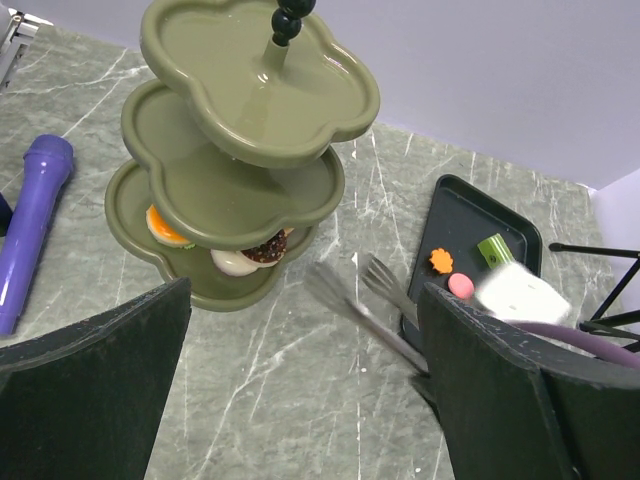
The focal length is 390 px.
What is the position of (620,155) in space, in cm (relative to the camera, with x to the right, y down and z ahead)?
(63.3, -18.3, 81.2)

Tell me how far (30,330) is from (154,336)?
0.401m

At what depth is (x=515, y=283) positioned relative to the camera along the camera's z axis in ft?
0.797

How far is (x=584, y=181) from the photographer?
2.925ft

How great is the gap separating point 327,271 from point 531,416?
0.504m

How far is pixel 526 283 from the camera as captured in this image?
0.798 feet

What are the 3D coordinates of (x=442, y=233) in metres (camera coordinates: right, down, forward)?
(0.215, -0.016, 0.681)

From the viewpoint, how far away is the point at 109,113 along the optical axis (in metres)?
0.545

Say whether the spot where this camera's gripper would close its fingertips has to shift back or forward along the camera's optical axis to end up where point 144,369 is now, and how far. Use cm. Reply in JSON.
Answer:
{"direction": "back", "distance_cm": 3.9}

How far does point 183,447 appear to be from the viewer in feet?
1.388

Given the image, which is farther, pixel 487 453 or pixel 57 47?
pixel 57 47

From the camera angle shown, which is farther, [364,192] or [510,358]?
[364,192]

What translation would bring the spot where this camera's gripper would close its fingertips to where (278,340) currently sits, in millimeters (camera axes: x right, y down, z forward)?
(-46, 109, 357)

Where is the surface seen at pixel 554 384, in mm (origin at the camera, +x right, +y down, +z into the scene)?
(38, 23, 63)

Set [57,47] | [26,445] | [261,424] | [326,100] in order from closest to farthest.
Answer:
[26,445] < [326,100] < [261,424] < [57,47]

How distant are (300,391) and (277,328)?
8.4cm

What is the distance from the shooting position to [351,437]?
0.491 meters

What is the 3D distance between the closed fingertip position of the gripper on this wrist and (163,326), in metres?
0.051

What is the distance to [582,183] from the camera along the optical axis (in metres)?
0.899

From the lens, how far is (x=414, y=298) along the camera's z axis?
606 mm

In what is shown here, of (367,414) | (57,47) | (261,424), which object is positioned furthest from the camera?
(57,47)

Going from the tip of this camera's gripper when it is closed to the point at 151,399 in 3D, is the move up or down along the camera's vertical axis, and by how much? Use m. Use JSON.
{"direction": "down", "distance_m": 0.029}

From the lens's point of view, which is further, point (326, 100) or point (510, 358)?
point (326, 100)

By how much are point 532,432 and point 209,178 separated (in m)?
0.377

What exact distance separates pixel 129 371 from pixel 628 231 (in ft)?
3.352

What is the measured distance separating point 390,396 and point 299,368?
135 millimetres

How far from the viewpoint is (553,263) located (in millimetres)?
758
